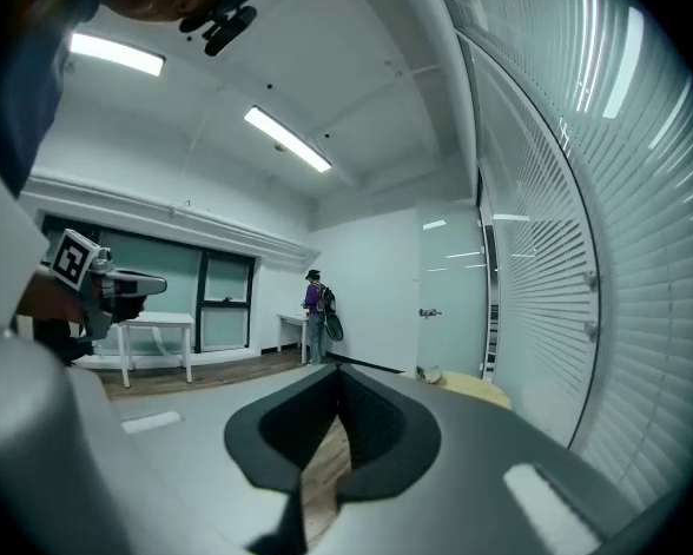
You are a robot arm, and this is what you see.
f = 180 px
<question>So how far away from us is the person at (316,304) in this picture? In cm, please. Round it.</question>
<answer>268 cm, roughly.</answer>
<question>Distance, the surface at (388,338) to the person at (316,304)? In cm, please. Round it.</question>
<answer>It's about 120 cm.</answer>
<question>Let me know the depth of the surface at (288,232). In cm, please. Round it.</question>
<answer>Close to 330 cm.</answer>
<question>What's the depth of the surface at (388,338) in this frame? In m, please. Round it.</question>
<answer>I'd estimate 2.53 m.</answer>
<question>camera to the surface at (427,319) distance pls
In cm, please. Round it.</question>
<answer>Approximately 175 cm.</answer>
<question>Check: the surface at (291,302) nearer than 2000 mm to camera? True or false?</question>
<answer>false</answer>
